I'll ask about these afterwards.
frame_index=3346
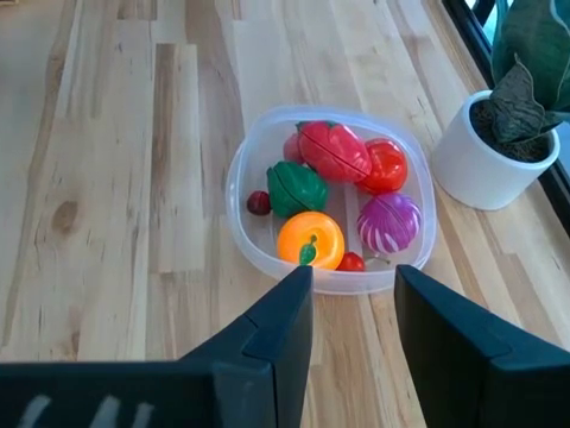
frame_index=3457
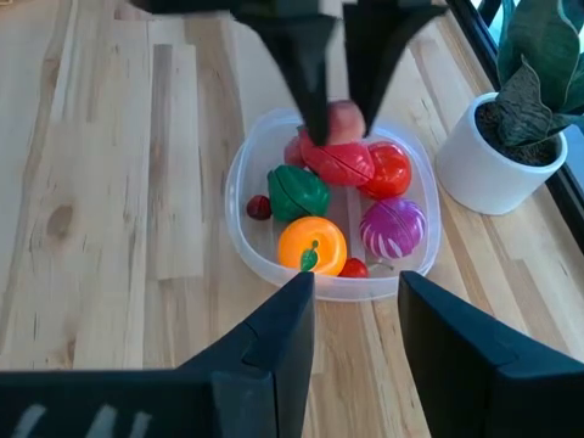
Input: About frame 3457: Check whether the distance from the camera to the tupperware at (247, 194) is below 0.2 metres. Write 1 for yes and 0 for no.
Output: 0
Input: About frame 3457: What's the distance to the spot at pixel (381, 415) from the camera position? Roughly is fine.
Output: 0.28 metres.
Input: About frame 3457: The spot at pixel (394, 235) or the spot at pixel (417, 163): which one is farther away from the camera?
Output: The spot at pixel (417, 163).
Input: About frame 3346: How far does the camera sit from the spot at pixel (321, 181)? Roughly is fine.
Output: 0.32 metres.
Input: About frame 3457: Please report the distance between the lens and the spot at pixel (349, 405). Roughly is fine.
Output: 0.28 metres.
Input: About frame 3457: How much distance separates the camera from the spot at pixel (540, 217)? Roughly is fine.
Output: 0.39 metres.
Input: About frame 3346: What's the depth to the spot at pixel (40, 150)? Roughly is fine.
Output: 0.36 metres.
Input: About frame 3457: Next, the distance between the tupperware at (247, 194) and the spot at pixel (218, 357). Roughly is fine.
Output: 0.30 metres.
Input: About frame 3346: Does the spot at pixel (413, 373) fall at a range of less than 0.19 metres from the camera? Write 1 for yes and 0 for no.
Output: 1
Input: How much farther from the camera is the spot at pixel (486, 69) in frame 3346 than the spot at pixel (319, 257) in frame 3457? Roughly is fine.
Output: 0.20 metres.
